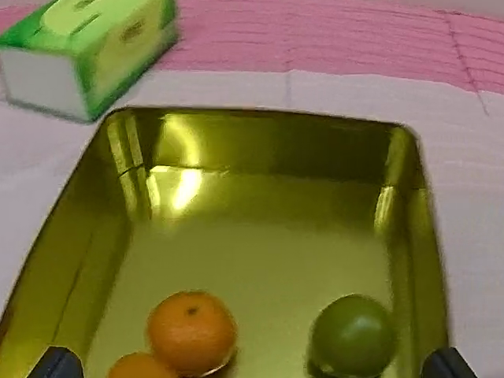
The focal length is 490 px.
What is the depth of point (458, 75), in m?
0.370
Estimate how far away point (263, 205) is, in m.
0.277
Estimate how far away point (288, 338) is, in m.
0.224
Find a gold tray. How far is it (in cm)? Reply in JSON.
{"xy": [255, 223], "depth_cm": 26.9}
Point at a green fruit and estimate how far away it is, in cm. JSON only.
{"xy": [350, 338], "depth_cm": 19.1}
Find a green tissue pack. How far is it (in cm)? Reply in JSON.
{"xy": [87, 46], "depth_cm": 30.4}
